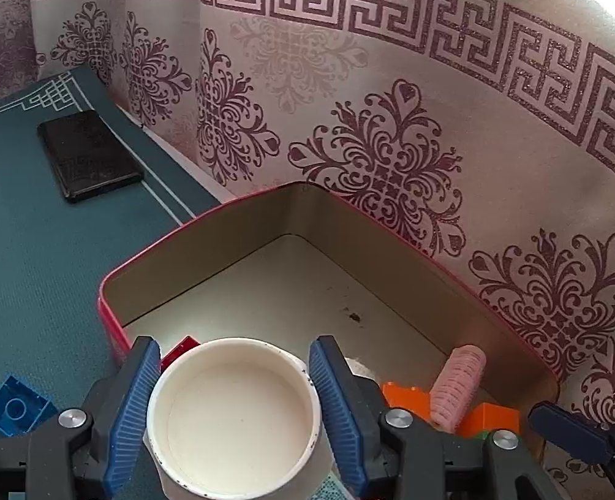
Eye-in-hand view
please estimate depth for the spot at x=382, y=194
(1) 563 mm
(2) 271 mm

2

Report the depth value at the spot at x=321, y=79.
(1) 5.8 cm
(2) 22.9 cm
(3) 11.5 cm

2

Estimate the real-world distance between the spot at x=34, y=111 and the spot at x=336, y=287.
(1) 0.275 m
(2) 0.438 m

2

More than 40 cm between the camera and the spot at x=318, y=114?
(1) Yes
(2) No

2

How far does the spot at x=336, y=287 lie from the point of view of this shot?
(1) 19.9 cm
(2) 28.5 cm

2

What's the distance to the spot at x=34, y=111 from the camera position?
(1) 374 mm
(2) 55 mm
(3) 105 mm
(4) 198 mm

1

